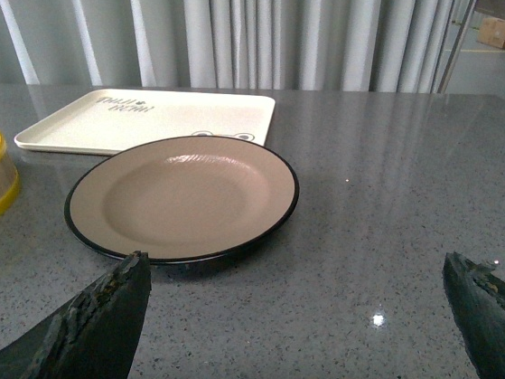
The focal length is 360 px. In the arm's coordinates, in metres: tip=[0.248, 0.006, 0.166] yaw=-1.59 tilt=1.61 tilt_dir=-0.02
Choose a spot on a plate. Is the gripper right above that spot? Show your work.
Plate: pixel (184, 198)
Going straight down, the gripper lands: below the image
Offset right in the image ≈ -0.096 m
Offset up in the image ≈ 0.260 m
Image right, in the arm's axes = (cos(yaw), sin(yaw)) = (cos(-1.59), sin(-1.59)) = (-0.019, -1.000)
Image up, in the arm's axes = (-sin(yaw), cos(yaw)) = (1.000, -0.019)
Move = offset right * image right + offset up * image up = -0.096 * (-0.019, -1.000) + 0.260 * (1.000, -0.019) = (0.262, 0.091) m
New position = tip + move = (0.248, 0.006) + (0.262, 0.091) = (0.510, 0.097) m
Distance to move = sqrt(0.262^2 + 0.091^2) = 0.277 m
Lined up (within 0.02 m)? 0.277 >= 0.02, so no
